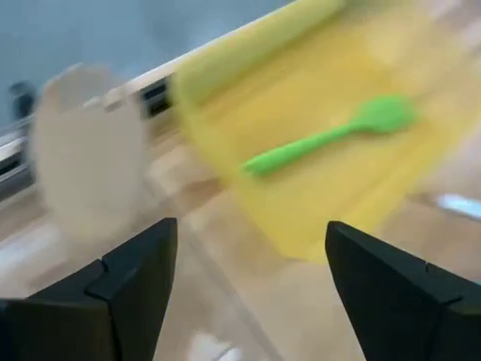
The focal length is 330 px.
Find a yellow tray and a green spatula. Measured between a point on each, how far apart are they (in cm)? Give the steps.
Yellow tray: at (277, 84), depth ≈ 34.4 cm
Green spatula: at (384, 115), depth ≈ 34.1 cm
Gap in the image plane ≈ 11.8 cm
Depth gap = 34.4 - 34.1 = 0.3 cm
Straight-line distance = √(gap in the image plane² + depth gap²) = √(11.8² + 0.3²) = 11.8 cm
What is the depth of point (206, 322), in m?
0.257
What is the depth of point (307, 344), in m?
0.263
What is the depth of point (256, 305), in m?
0.267
